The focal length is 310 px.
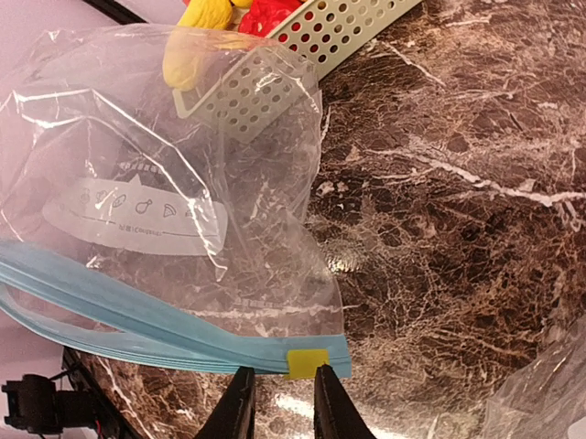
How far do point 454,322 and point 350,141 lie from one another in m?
0.164

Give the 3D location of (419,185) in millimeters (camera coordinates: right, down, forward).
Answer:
(97, -25, 210)

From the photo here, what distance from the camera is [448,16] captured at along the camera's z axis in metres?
0.226

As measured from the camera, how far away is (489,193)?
178 mm

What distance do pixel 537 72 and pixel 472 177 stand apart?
0.360ft

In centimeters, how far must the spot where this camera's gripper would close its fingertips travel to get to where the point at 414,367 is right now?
12.5

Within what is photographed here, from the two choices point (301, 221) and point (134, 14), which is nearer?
point (301, 221)

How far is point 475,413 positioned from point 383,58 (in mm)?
295

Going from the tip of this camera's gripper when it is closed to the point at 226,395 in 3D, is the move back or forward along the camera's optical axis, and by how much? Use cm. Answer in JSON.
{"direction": "back", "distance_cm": 2.1}

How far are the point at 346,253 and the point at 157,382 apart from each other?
10.53 inches

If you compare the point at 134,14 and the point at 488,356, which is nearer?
the point at 488,356

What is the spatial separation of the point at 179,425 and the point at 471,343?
29.5cm

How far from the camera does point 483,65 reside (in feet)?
0.647

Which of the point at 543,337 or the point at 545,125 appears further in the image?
the point at 545,125

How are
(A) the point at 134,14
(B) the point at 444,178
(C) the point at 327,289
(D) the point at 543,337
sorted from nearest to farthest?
(D) the point at 543,337
(B) the point at 444,178
(C) the point at 327,289
(A) the point at 134,14

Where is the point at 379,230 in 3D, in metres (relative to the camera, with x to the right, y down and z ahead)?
(0.068, 0.007, 0.219)

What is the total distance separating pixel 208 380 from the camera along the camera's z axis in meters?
0.270

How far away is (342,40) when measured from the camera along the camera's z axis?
0.849 feet

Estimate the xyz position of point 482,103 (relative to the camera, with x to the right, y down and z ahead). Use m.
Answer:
(0.149, -0.088, 0.193)

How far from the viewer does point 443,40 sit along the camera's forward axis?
8.83 inches

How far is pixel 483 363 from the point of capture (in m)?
0.151

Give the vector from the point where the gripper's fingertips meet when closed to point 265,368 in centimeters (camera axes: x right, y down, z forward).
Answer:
(-0.6, -0.4, 0.0)

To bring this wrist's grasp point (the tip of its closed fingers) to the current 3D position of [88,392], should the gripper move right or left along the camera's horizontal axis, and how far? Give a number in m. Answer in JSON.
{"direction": "left", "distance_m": 0.312}

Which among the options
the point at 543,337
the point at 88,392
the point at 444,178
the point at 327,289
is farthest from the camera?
the point at 88,392

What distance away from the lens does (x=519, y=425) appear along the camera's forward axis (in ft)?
0.404

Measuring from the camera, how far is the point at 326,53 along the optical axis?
26.5cm

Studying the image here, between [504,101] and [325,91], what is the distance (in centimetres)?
16.5
